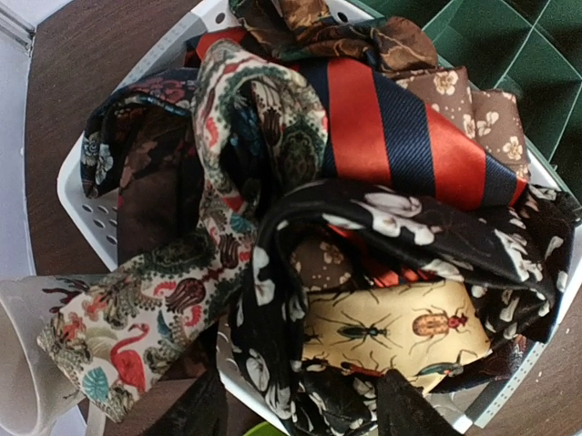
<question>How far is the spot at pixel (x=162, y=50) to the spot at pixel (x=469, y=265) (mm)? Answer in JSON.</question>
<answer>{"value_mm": 196}</answer>
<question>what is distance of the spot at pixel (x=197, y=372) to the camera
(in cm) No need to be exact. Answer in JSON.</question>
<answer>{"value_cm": 12}</answer>
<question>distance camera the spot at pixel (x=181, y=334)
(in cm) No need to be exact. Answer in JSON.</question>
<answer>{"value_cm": 11}</answer>
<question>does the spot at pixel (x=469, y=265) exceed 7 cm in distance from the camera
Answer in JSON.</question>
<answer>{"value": true}</answer>
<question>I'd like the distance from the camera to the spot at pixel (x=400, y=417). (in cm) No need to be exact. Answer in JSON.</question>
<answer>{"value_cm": 7}</answer>
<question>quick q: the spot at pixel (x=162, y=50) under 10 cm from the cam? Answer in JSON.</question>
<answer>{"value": false}</answer>
